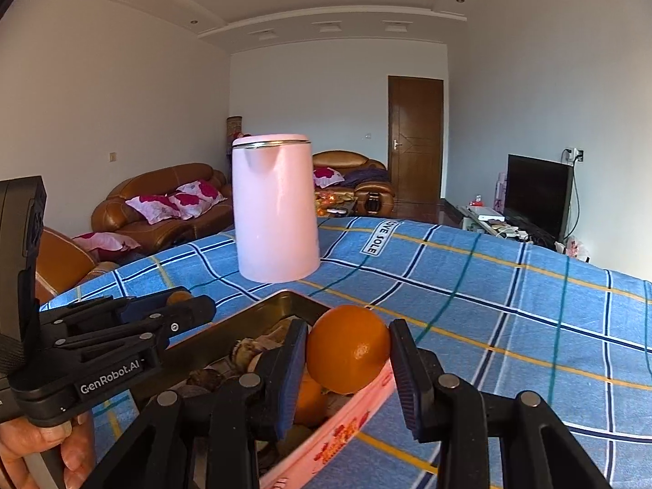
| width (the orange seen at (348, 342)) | 3 centimetres |
